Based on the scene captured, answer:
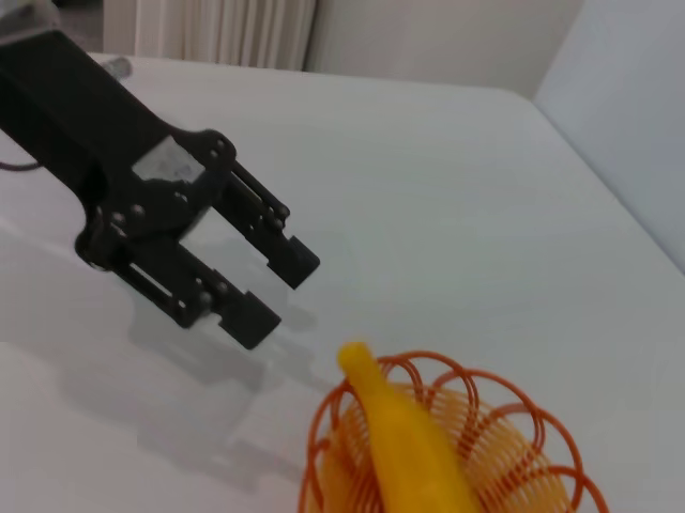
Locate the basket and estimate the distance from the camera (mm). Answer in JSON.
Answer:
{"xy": [503, 429], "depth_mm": 293}

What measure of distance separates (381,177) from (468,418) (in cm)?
21.8

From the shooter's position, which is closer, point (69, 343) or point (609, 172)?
point (69, 343)

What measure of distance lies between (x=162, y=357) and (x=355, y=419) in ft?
0.324

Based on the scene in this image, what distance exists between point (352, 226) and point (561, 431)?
173 millimetres

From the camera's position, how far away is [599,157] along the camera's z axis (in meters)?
0.550

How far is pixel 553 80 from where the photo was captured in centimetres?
60.4

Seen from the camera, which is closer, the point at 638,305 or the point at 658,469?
the point at 658,469

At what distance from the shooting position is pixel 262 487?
10.76 inches

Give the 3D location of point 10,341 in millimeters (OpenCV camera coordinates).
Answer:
(-153, 38, 294)

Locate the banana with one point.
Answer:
(407, 450)

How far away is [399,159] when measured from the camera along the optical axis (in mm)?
488

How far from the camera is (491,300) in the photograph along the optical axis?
0.396m

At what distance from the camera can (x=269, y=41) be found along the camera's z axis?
1.181 m

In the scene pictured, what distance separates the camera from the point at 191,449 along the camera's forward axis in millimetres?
278

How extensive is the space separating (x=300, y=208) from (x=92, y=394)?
17.8cm

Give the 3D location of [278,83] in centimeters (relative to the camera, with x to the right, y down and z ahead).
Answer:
(-5.7, -14.1, 52.6)

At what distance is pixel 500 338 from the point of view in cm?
37.3

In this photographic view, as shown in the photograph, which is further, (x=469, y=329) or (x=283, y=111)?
(x=283, y=111)
